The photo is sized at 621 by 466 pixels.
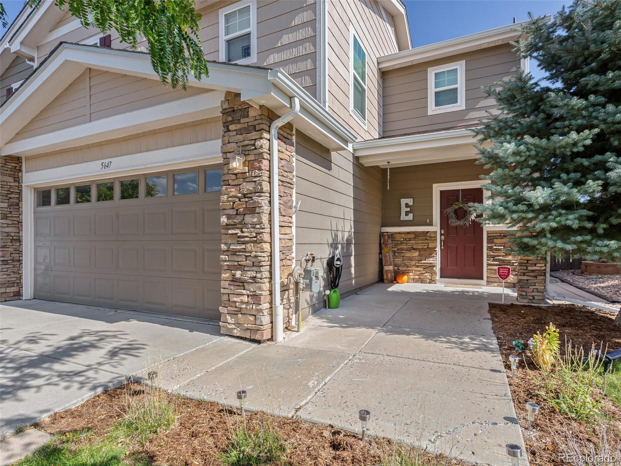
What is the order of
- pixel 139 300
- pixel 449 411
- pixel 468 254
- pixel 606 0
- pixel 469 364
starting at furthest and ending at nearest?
1. pixel 468 254
2. pixel 139 300
3. pixel 606 0
4. pixel 469 364
5. pixel 449 411

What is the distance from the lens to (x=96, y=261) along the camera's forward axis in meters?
5.94

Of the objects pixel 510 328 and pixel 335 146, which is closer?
pixel 510 328

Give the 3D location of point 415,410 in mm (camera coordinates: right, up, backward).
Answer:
(737, -1243, -2352)

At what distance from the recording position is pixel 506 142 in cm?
430

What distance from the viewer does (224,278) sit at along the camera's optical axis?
411cm

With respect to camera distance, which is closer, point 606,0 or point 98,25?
point 98,25

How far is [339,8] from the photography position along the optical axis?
18.9 ft

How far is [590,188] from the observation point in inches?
144

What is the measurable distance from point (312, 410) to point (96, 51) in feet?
18.4

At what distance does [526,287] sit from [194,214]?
5.50m

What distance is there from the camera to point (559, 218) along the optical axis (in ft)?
12.5

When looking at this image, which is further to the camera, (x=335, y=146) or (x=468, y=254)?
(x=468, y=254)

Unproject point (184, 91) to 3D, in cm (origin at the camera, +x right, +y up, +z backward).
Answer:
(-166, 186, -440)

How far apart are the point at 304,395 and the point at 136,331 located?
9.43 feet

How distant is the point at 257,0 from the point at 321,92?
2199mm

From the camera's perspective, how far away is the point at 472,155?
650 cm

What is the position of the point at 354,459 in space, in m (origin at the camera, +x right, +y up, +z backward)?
(0.25, -1.26, -1.88)

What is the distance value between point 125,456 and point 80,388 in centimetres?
121

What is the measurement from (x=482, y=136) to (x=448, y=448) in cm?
456

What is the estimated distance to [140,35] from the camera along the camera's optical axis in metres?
2.69

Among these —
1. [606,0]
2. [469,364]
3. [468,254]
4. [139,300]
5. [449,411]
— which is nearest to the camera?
[449,411]

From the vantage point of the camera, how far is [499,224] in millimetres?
4402
